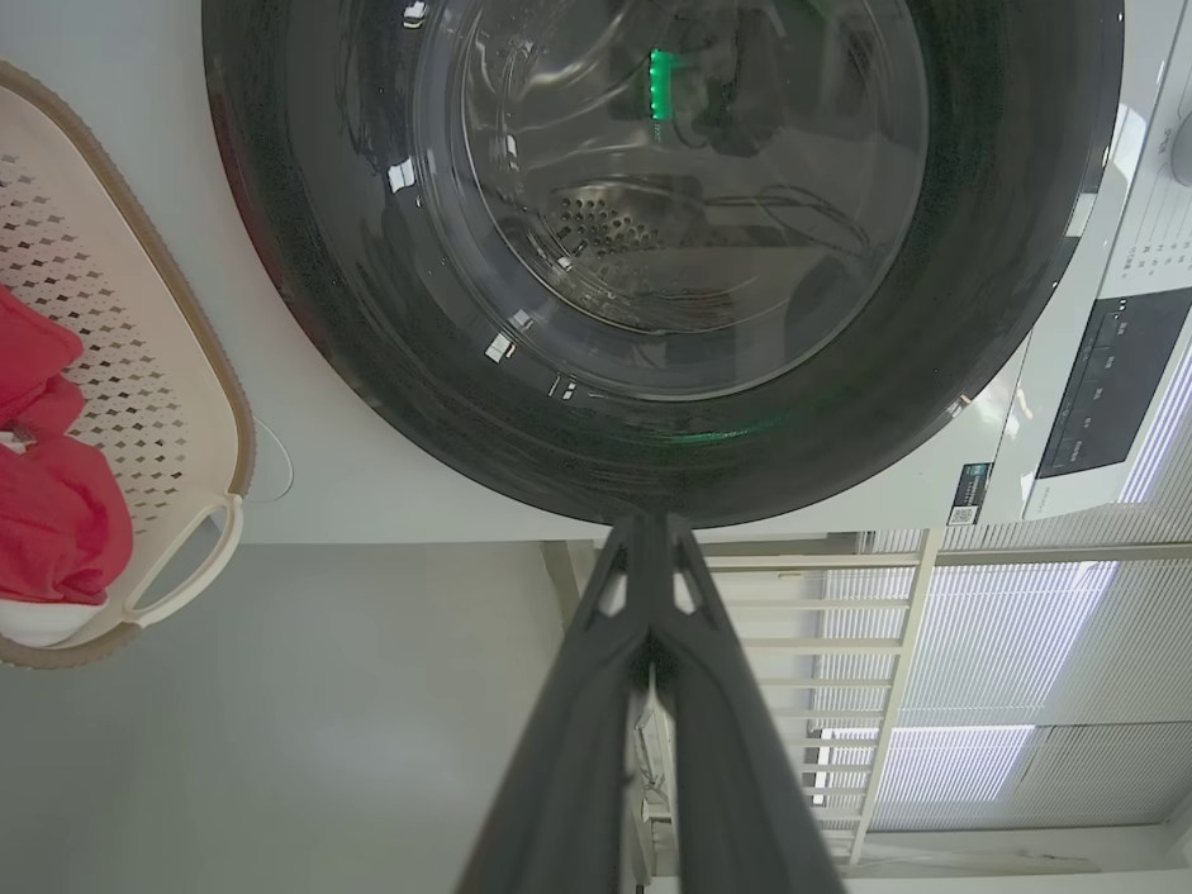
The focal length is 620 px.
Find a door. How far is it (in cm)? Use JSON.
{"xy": [365, 362], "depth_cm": 40.7}
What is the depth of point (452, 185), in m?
0.404
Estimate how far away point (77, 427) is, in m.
0.441
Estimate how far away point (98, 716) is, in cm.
46.7
